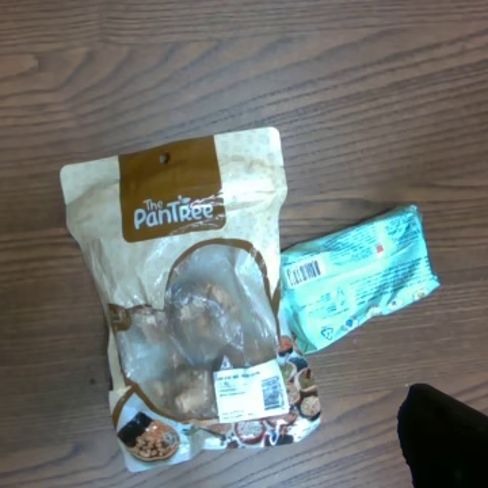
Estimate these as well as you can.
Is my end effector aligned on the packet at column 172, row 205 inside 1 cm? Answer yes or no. No.
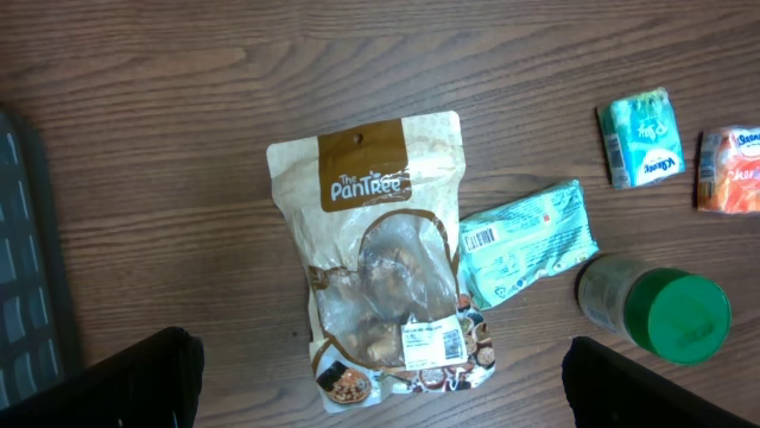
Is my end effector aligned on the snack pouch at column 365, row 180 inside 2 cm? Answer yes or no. No.
